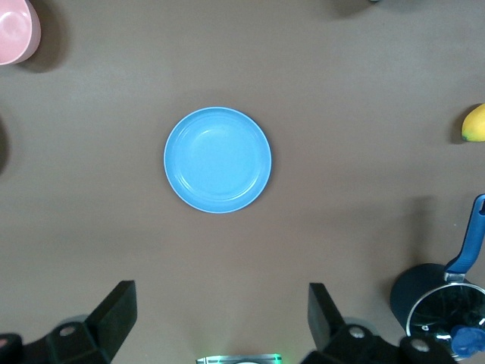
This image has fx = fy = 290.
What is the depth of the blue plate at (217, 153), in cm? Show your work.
Real size ≈ 19.7 cm
Edge pixels: (164, 160), (270, 160)
Apparent size = 270 - 164 = 106 px
Distance = focal length · real size / apparent size = 290 · 19.7 / 106 = 53.9 cm
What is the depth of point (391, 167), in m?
0.557
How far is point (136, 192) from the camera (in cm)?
57.8
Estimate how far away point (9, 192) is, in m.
0.583
